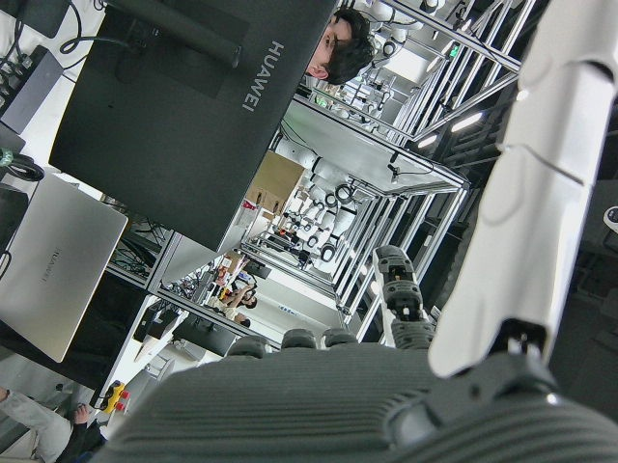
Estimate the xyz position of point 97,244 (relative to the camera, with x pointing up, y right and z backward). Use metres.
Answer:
(-0.018, -0.402, -0.843)

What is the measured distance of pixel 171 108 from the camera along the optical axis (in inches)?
26.50

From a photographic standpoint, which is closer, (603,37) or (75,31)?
(603,37)

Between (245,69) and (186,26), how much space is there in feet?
0.333

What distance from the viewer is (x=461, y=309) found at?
85 millimetres

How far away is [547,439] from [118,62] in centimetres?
76.0

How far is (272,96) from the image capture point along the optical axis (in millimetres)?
656

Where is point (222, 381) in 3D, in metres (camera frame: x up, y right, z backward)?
(-0.030, -0.018, -0.091)

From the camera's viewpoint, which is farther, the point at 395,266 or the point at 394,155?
the point at 394,155

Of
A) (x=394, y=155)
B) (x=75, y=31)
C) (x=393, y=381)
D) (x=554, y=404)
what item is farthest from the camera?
(x=394, y=155)

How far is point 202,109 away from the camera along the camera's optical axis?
0.666 metres

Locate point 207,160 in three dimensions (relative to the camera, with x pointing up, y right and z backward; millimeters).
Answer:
(111, -155, -672)

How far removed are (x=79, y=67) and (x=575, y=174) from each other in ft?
3.070

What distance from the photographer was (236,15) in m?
0.654

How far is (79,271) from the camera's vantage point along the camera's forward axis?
0.850 meters

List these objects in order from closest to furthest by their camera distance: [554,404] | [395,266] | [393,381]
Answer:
[554,404] < [393,381] < [395,266]

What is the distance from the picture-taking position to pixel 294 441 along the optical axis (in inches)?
3.05

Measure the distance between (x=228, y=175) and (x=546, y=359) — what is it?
62.7 cm

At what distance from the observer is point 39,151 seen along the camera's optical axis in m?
0.841

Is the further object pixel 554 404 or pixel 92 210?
pixel 92 210

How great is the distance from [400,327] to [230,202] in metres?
0.529

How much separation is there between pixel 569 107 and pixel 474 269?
3.4 cm

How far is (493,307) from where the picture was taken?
7.9 centimetres
